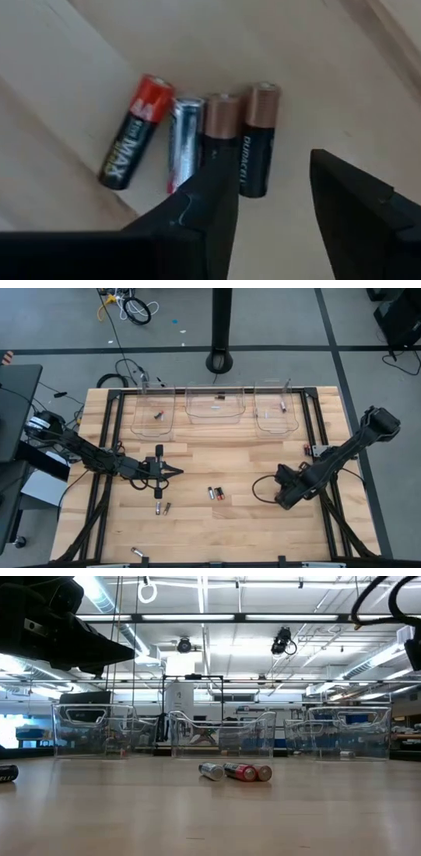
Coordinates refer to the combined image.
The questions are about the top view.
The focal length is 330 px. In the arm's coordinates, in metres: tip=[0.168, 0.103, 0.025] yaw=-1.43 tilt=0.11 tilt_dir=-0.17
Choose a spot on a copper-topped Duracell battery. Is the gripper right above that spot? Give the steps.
Copper-topped Duracell battery: at (255, 153)
Spot straight below the gripper: (269, 131)
Gap right in the picture ≈ -0.005 m
Gap up in the picture ≈ -0.009 m
Picture right, in the arm's axes = (cos(yaw), sin(yaw)) = (cos(-1.43), sin(-1.43)) = (0.140, -0.990)
Picture up, in the arm's axes = (-sin(yaw), cos(yaw)) = (0.990, 0.140)
Move = gap right × picture right + gap up × picture up = -0.005 × (0.140, -0.990) + (-0.009) × (0.990, 0.140) = (-0.010, 0.004) m
New position = tip + move = (0.168, 0.103) + (-0.010, 0.004) = (0.158, 0.107) m
Distance to move = √((-0.010)² + 0.004²) = 0.011 m
Lined up (within 0.02 m)? 0.011 < 0.02, so yes
